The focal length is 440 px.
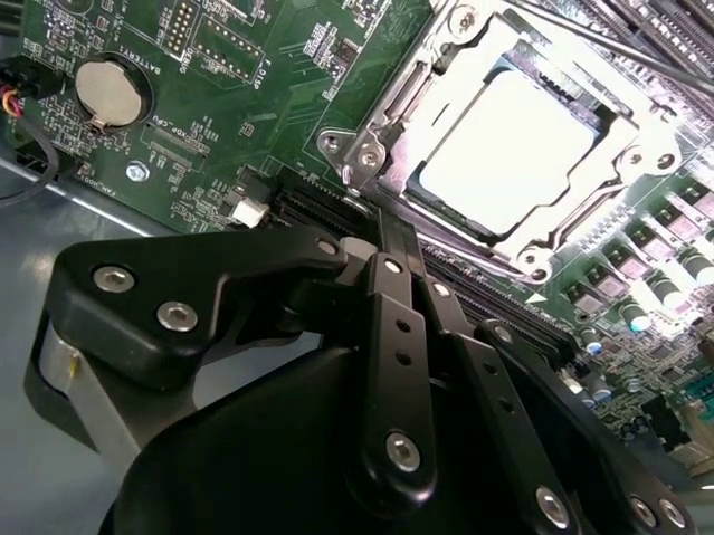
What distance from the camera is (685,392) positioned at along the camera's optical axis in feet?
0.681

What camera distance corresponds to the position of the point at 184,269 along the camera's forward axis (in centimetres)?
8.3

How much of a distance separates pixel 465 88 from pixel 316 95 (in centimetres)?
4.5

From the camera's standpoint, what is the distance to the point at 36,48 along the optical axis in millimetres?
134

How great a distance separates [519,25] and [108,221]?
149mm

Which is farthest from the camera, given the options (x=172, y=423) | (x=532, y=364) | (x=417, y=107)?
(x=417, y=107)

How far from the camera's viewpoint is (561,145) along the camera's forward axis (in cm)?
13.6

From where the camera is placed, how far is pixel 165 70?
0.447 feet

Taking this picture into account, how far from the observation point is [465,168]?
0.142 meters

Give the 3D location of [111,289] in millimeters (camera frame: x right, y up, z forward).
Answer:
(-40, -4, 71)

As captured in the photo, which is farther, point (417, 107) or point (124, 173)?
point (124, 173)

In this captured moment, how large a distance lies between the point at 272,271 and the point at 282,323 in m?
0.017

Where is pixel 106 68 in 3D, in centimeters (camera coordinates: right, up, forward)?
(-7.5, 6.0, 13.1)

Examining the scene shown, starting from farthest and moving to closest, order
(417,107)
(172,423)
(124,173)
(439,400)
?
(124,173), (417,107), (439,400), (172,423)

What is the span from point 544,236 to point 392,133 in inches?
2.65

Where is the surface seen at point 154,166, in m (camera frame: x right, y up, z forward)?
(-0.072, 0.036, 0.155)

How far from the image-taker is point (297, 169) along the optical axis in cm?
15.3

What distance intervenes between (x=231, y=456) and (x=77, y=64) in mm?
137

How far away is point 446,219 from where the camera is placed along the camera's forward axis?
16.1 centimetres

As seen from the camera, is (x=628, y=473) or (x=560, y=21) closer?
(x=628, y=473)

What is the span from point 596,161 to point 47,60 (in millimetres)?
176

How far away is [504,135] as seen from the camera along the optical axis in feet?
0.442

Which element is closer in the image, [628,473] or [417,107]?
[628,473]
